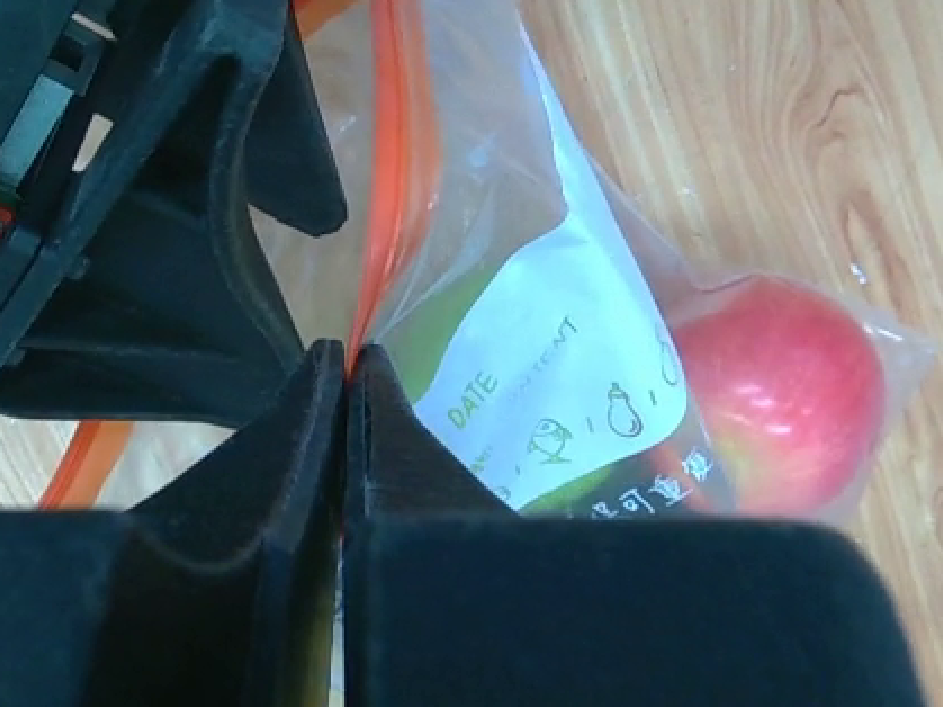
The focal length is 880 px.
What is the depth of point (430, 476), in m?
0.089
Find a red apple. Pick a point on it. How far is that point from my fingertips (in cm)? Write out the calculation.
Where the fingertips would meet: at (349, 366), depth ≈ 14.9 cm
Red apple: at (782, 368), depth ≈ 27.4 cm
Ahead = object depth - fingertip depth = 27.4 - 14.9 = 12.5 cm
Right of the fingertips ≈ 13.1 cm
Down from the fingertips ≈ 1.7 cm
Distance = √(ahead² + right² + down²) = √(12.5² + 13.1² + 1.7²) = 18.2 cm
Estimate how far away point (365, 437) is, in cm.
10.0
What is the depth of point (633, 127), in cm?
32.5
